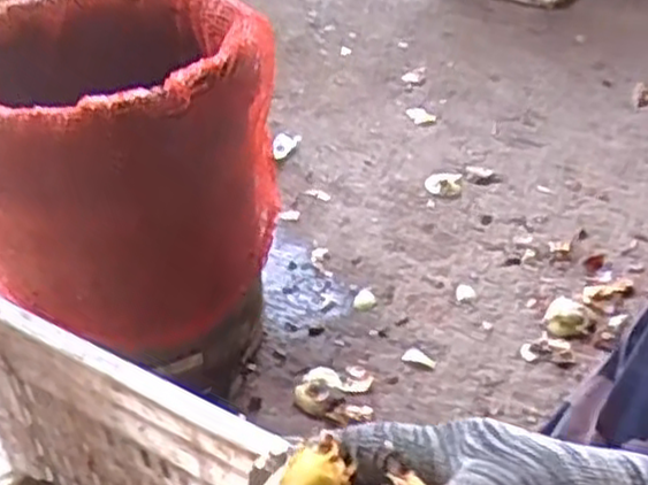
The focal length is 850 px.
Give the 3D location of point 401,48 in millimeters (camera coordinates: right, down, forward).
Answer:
(137, -344, 1523)

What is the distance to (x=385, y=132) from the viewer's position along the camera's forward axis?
132.4 centimetres

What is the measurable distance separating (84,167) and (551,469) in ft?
1.717

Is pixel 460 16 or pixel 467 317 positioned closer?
pixel 467 317

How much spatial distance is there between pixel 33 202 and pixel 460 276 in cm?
53.7

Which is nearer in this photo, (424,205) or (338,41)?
(424,205)

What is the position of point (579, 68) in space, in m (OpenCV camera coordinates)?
(0.425, -0.291, 1.440)

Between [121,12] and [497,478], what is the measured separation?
73.5 cm

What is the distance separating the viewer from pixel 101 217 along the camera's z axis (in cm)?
73.4

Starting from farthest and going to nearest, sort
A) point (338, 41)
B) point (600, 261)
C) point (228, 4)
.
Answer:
point (338, 41) > point (600, 261) > point (228, 4)

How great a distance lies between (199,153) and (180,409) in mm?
285

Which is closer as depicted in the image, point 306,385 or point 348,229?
point 306,385

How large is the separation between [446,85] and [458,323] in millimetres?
542

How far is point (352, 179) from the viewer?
47.99 inches

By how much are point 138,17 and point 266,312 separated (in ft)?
1.204

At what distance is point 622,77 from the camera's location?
4.604 feet

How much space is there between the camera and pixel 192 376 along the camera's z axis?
35.35 inches

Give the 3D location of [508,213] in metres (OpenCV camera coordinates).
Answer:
(0.244, -0.039, 1.143)

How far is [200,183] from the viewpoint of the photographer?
0.776 metres

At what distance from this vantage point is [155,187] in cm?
73.9

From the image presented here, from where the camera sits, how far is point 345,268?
1.072 m

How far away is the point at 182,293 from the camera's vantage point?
83.3 cm

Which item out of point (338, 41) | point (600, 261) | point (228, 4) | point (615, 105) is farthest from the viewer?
point (338, 41)
